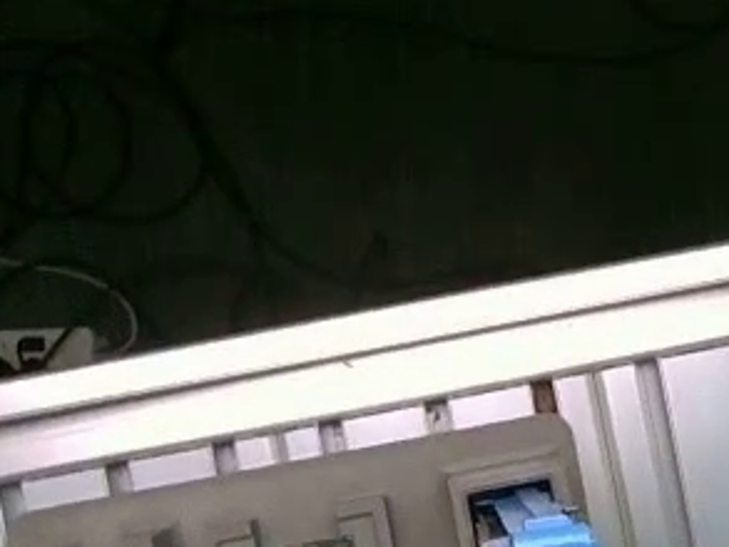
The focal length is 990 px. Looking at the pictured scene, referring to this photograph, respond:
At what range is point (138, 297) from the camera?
48.55 inches

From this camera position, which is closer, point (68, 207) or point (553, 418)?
point (553, 418)

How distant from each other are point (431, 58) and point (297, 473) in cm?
94.0

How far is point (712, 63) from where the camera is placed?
1196 millimetres

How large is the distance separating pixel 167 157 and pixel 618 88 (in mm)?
556

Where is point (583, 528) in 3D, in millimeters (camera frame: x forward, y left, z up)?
(202, -47, -54)

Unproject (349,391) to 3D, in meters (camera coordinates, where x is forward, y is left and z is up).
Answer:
(0.366, 0.005, -0.044)

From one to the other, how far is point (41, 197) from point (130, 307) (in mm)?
174

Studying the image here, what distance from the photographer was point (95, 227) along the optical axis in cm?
125.0

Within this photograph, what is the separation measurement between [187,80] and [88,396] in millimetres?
932

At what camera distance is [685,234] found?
1.176 m

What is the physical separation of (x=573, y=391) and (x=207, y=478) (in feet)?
0.449

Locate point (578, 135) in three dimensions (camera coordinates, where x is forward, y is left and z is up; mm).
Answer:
(1201, -263, 169)

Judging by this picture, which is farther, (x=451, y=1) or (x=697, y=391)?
(x=451, y=1)

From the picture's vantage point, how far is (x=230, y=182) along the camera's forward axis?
123.6 cm

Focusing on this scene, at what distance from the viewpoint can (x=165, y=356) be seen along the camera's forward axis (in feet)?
1.222

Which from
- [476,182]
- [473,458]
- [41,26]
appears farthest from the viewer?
[41,26]

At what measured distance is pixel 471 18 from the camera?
1.228 m

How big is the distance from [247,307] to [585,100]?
1.585 feet

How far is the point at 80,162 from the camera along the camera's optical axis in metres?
1.261

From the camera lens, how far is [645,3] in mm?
1211

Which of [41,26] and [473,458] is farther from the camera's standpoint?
[41,26]

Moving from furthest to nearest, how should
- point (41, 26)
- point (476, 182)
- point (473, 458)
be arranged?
point (41, 26) > point (476, 182) > point (473, 458)
